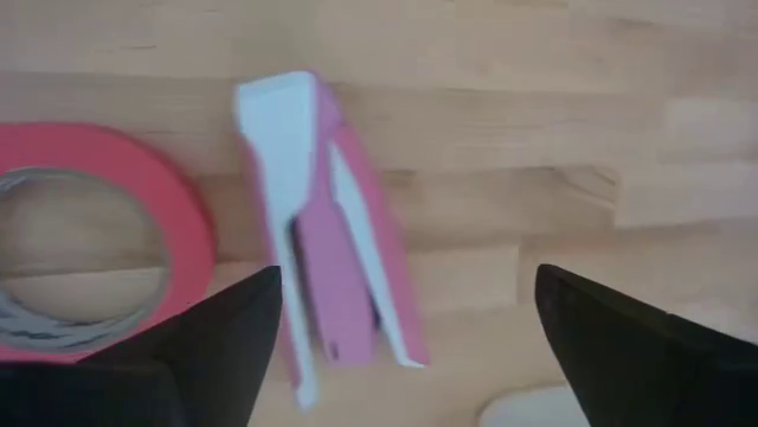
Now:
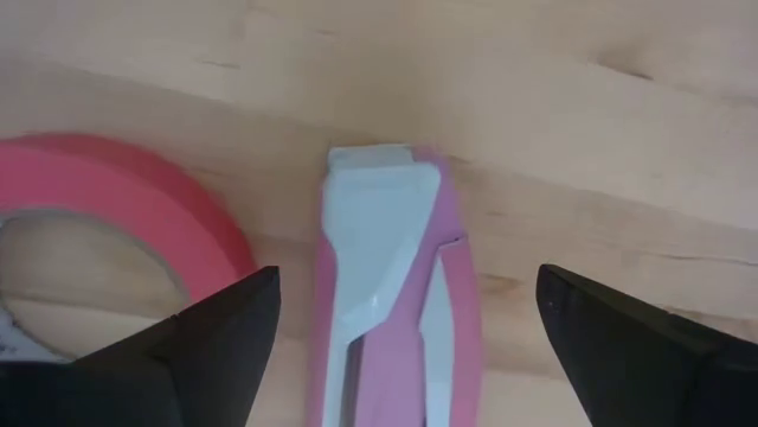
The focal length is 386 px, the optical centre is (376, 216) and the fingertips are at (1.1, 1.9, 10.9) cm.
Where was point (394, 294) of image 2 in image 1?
[307, 174]
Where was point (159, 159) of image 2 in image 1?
[112, 129]
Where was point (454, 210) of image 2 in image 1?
[332, 105]
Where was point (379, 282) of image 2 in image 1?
[293, 165]
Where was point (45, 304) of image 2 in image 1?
[39, 276]
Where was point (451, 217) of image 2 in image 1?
[331, 110]
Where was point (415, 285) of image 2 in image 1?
[320, 166]
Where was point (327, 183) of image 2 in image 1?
[237, 105]
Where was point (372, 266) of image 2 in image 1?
[285, 154]
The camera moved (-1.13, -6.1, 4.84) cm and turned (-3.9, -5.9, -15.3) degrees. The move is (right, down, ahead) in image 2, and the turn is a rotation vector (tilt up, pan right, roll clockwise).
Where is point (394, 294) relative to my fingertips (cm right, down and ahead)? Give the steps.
In image 1: (307, 174)
Lens distortion: small
Corrected for the turn = (307, 174) rotated by (3.9, 5.9, 15.3) degrees = (363, 137)
Disparity in y = 137 - 294 = -157 px
Pixels from centre = 137 - 216 = -79 px
Depth = (focal length × move down - pixels from centre × move ahead) / disparity = (386 × (-6.1) - (-79) × 4.84) / (-157) = (-2354.6 - (-382.36)) / (-157) = -1972.24 / (-157) = 12.6 cm
Right of the camera = (x - centre x) × depth / focal length = (394 - 376) × 12.6 / 386 = 0.6 cm
Down from the camera = (y - centre y) × depth / focal length = (294 - 216) × 12.6 / 386 = 2.5 cm
From the fingertips = (right, down, depth) - fingertips = (0.6, 2.5, 12.6) - (1.1, 1.9, 10.9) = (-0.5, 0.6, 1.7) cm
Between the fingers? maybe
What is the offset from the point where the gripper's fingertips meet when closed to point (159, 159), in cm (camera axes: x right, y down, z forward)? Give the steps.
In image 1: (112, 129)
Lens distortion: small
Corrected for the turn = (112, 129) rotated by (3.9, 5.9, 15.3) degrees = (195, 48)
Disparity in y = 48 - 159 = -111 px
Pixels from centre = 48 - 216 = -168 px
Depth = (focal length × move down - pixels from centre × move ahead) / disparity = (386 × (-6.1) - (-168) × 4.84) / (-111) = (-2354.6 - (-813.12)) / (-111) = -1541.48 / (-111) = 13.9 cm
Right of the camera = (x - centre x) × depth / focal length = (159 - 376) × 13.9 / 386 = -7.8 cm
Down from the camera = (y - centre y) × depth / focal length = (159 - 216) × 13.9 / 386 = -2.1 cm
From the fingertips = (right, down, depth) - fingertips = (-7.8, -2.1, 13.9) - (1.1, 1.9, 10.9) = (-8.9, -4.0, 3.0) cm
Between the fingers? no
